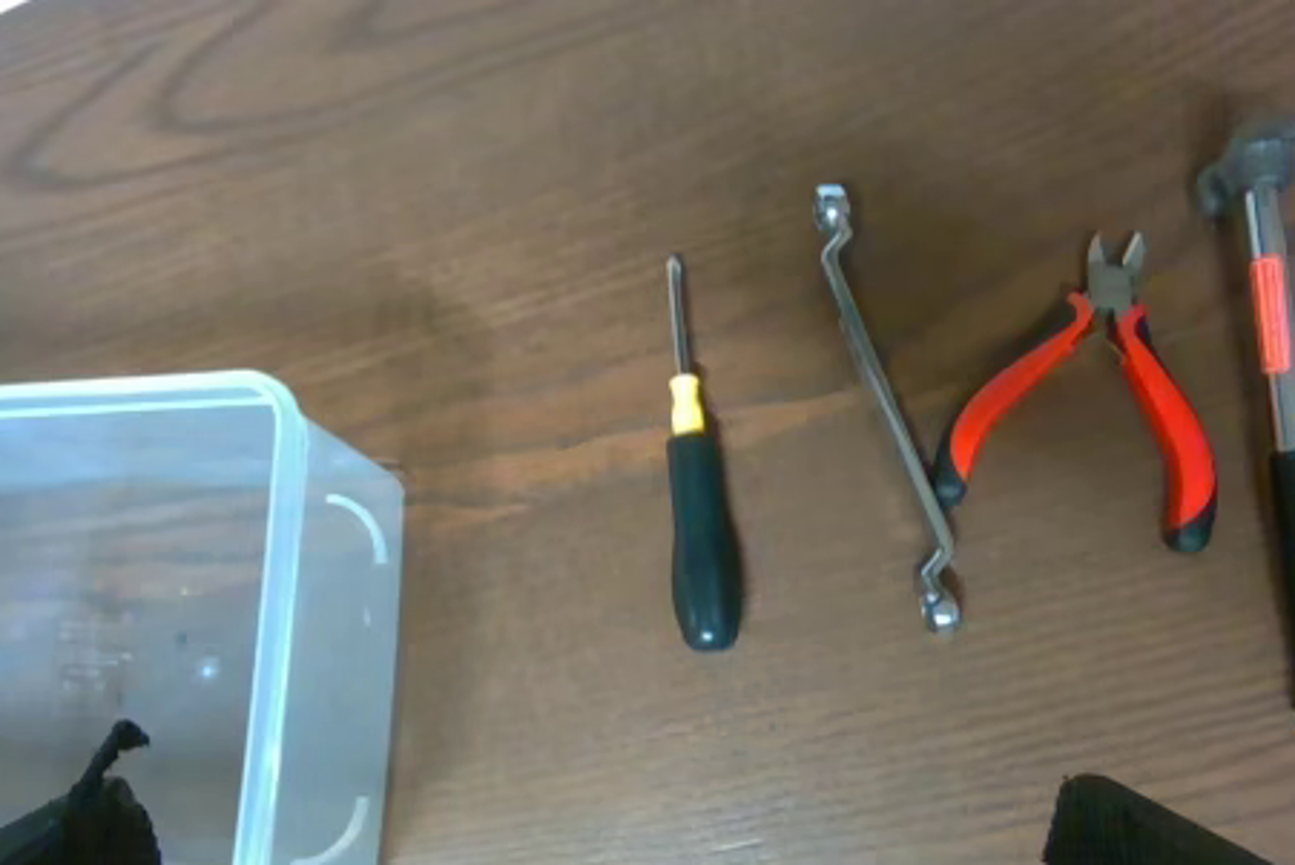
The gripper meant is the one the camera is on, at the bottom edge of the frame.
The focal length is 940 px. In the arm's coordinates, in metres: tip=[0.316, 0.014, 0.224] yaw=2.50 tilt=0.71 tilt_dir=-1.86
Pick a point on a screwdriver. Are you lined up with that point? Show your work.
Screwdriver: at (704, 550)
Spot straight below the gripper: (794, 770)
Offset right in the picture ≈ -0.026 m
Offset up in the picture ≈ 0.073 m
Picture right, in the arm's axes = (cos(yaw), sin(yaw)) = (cos(2.50), sin(2.50)) = (-0.801, 0.598)
Picture up, in the arm's axes = (-sin(yaw), cos(yaw)) = (-0.598, -0.801)
Move = offset right × picture right + offset up × picture up = -0.026 × (-0.801, 0.598) + 0.073 × (-0.598, -0.801) = (-0.023, -0.074) m
Goal = tip + move = (0.316, 0.014) + (-0.023, -0.074) = (0.293, -0.060) m
Distance to move = √((-0.023)² + (-0.074)²) = 0.077 m
Lined up (within 0.02 m)? 0.077 ≥ 0.02, so no
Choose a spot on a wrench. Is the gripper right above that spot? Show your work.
Wrench: at (940, 613)
Spot straight below the gripper: (794, 770)
Offset right in the picture ≈ 0.049 m
Offset up in the picture ≈ 0.049 m
Picture right, in the arm's axes = (cos(yaw), sin(yaw)) = (cos(2.50), sin(2.50)) = (-0.801, 0.598)
Picture up, in the arm's axes = (-sin(yaw), cos(yaw)) = (-0.598, -0.801)
Move = offset right × picture right + offset up × picture up = 0.049 × (-0.801, 0.598) + 0.049 × (-0.598, -0.801) = (-0.069, -0.010) m
Goal = tip + move = (0.316, 0.014) + (-0.069, -0.010) = (0.247, 0.004) m
Distance to move = √((-0.069)² + (-0.010)²) = 0.070 m
Lined up (within 0.02 m)? 0.070 ≥ 0.02, so no
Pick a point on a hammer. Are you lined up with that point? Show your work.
Hammer: at (1247, 176)
Spot straight below the gripper: (794, 770)
Offset right in the picture ≈ 0.145 m
Offset up in the picture ≈ 0.175 m
Picture right, in the arm's axes = (cos(yaw), sin(yaw)) = (cos(2.50), sin(2.50)) = (-0.801, 0.598)
Picture up, in the arm's axes = (-sin(yaw), cos(yaw)) = (-0.598, -0.801)
Move = offset right × picture right + offset up × picture up = 0.145 × (-0.801, 0.598) + 0.175 × (-0.598, -0.801) = (-0.221, -0.053) m
Goal = tip + move = (0.316, 0.014) + (-0.221, -0.053) = (0.095, -0.039) m
Distance to move = √((-0.221)² + (-0.053)²) = 0.227 m
Lined up (within 0.02 m)? 0.227 ≥ 0.02, so no
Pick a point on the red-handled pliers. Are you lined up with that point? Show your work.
Red-handled pliers: at (1106, 297)
Spot straight below the gripper: (794, 770)
Offset right in the picture ≈ 0.108 m
Offset up in the picture ≈ 0.151 m
Picture right, in the arm's axes = (cos(yaw), sin(yaw)) = (cos(2.50), sin(2.50)) = (-0.801, 0.598)
Picture up, in the arm's axes = (-sin(yaw), cos(yaw)) = (-0.598, -0.801)
Move = offset right × picture right + offset up × picture up = 0.108 × (-0.801, 0.598) + 0.151 × (-0.598, -0.801) = (-0.177, -0.056) m
Goal = tip + move = (0.316, 0.014) + (-0.177, -0.056) = (0.139, -0.042) m
Distance to move = √((-0.177)² + (-0.056)²) = 0.186 m
Lined up (within 0.02 m)? 0.186 ≥ 0.02, so no
